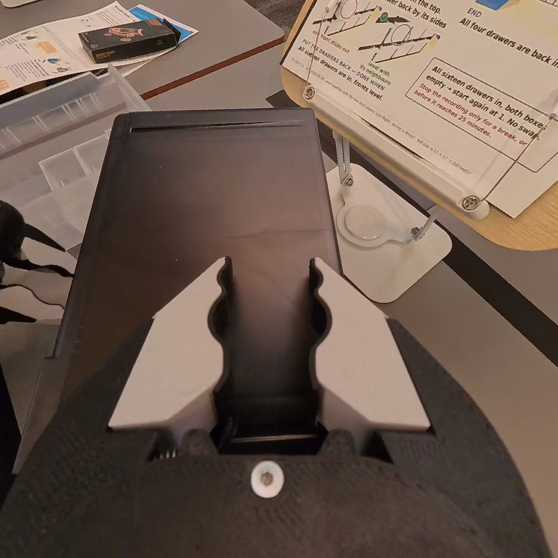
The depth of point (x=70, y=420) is 2.3in.
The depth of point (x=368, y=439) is 2.5in.
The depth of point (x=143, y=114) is 8.6in.
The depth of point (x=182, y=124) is 8.5in.
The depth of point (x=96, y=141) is 18.1in.
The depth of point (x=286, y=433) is 4.8in.
